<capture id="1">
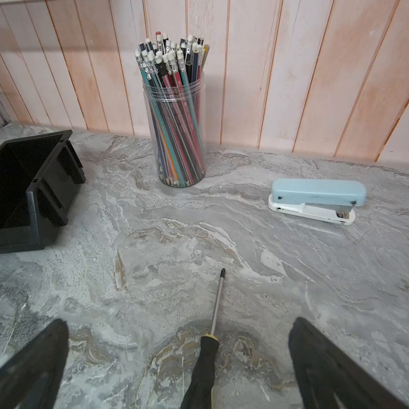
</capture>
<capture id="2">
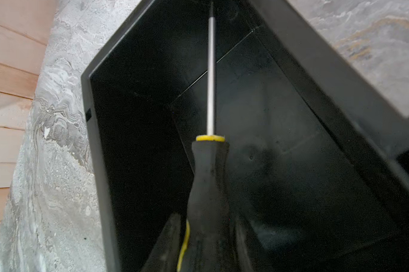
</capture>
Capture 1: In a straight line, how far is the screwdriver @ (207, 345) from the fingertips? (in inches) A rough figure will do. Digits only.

5

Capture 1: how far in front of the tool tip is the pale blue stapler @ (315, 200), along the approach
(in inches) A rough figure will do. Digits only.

8

